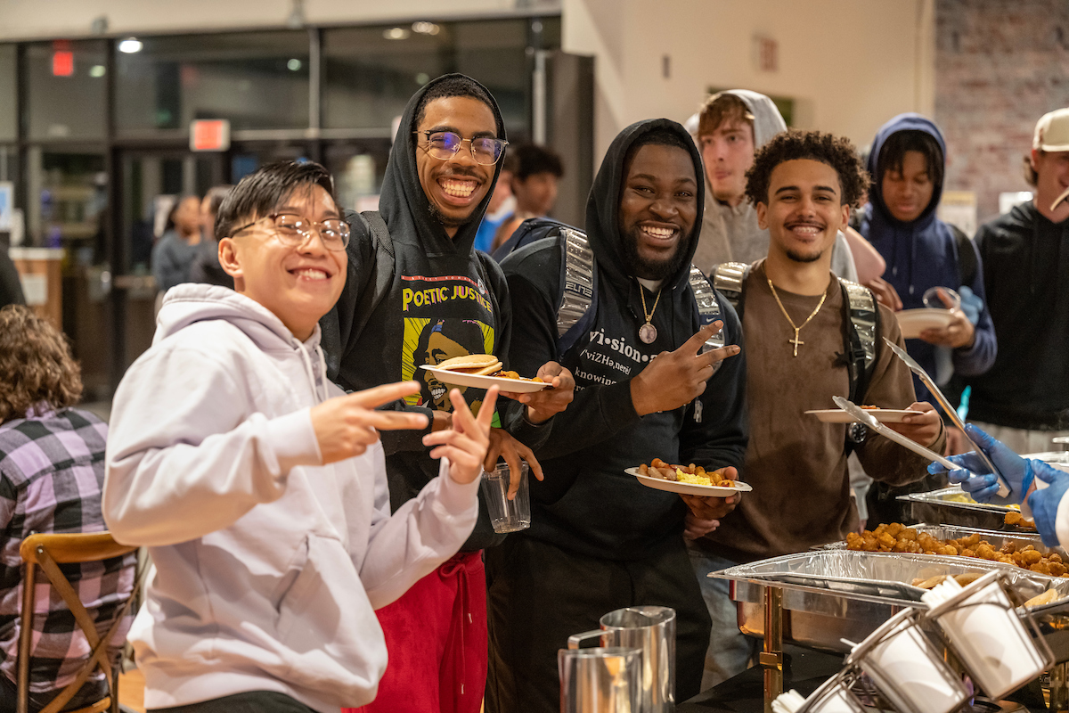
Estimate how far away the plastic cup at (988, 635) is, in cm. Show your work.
Edges: (949, 577), (1016, 688)
True size ≈ 17.9 cm
Size in pixels = √((1016 - 949)² + (688 - 577)²) = 130 px
Focal length ≈ 1040 px
Depth = focal length × true size / size in pixels = 1040 × 17.9 / 130 = 143.2 cm
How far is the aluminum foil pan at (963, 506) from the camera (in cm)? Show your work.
Edges: (897, 499), (1018, 510)
True size ≈ 28.5 cm
Size in pixels = √((1018 - 897)² + (510 - 499)²) = 121 px
Depth = focal length × true size / size in pixels = 1040 × 28.5 / 121 = 245.0 cm
